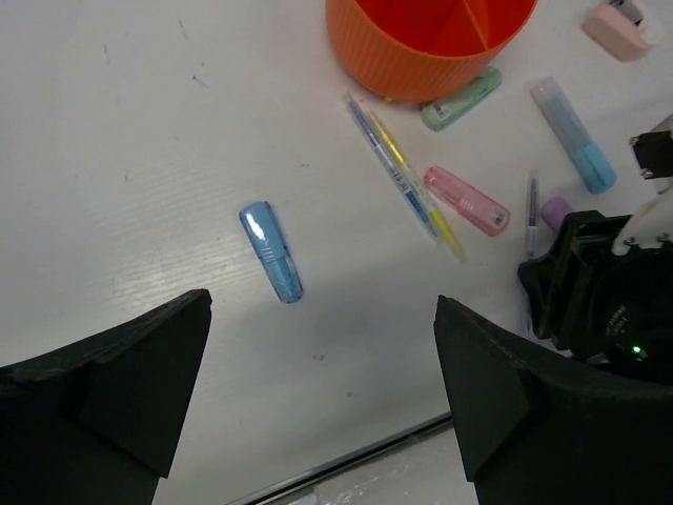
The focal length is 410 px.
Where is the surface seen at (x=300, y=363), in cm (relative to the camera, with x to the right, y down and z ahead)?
(-3.0, 8.7, 33.7)

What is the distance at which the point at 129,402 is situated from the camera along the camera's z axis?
9.4 cm

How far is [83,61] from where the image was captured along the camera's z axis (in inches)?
12.92

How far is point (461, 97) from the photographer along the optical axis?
362 millimetres

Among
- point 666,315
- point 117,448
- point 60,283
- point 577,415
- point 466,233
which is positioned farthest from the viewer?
point 466,233

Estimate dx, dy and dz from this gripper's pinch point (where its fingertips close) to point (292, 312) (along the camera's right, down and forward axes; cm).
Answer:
(-3.0, 3.0, 18.9)

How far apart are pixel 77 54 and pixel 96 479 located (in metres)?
0.36

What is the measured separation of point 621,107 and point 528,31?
0.390 feet

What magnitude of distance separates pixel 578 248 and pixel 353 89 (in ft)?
0.73

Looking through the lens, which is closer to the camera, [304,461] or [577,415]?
[577,415]

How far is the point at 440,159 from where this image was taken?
36.7cm

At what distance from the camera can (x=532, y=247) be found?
1.216 ft

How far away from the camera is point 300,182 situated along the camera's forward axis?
1.138 ft

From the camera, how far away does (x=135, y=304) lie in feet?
1.05

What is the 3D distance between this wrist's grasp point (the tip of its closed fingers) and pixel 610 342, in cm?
18.9

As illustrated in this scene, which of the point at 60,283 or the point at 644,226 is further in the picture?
the point at 60,283

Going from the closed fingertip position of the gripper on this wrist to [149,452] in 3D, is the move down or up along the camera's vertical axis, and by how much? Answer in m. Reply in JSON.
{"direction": "down", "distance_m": 0.033}

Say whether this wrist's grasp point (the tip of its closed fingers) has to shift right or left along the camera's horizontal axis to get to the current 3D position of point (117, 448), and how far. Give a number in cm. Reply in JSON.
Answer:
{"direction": "left", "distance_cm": 4.2}

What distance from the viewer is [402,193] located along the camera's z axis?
35.8 cm

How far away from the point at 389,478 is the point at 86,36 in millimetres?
436

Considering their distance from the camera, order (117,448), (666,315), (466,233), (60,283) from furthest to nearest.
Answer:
(466,233), (60,283), (666,315), (117,448)

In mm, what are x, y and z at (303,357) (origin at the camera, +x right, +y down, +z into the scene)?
(-27, 82, 338)

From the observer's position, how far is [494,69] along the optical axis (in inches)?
14.67

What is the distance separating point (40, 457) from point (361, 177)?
313 mm

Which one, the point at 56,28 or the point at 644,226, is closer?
the point at 644,226

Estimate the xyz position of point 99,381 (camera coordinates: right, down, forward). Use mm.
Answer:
(-47, 25, 82)
